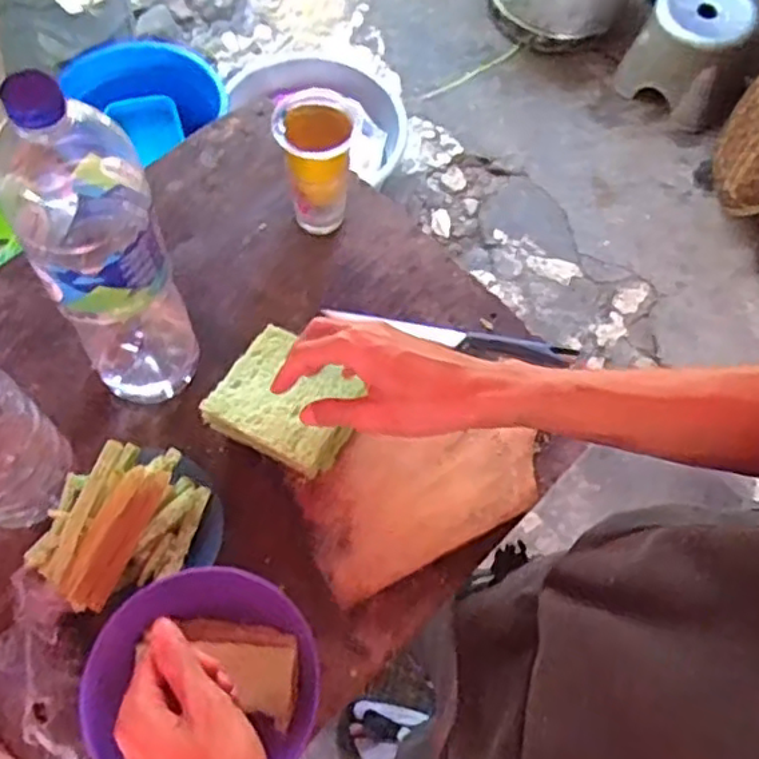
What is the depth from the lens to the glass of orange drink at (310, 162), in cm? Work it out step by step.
Edges: (327, 90), (309, 234)
Real size across the view: about 13.2 cm
Size in pixels = sqrt((327 - 309)^2 + (234 - 90)^2) = 145 px
Focal length: about 750 px
Distance = focal length * real size / size in pixels = 750 * 13.2 / 145 = 68.3 cm
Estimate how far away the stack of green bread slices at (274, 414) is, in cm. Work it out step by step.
Edges: (231, 366), (344, 445)
Real size across the view: about 11.3 cm
Size in pixels = sqrt((344 - 231)^2 + (445 - 366)^2) = 138 px
Distance = focal length * real size / size in pixels = 750 * 11.3 / 138 = 61.4 cm
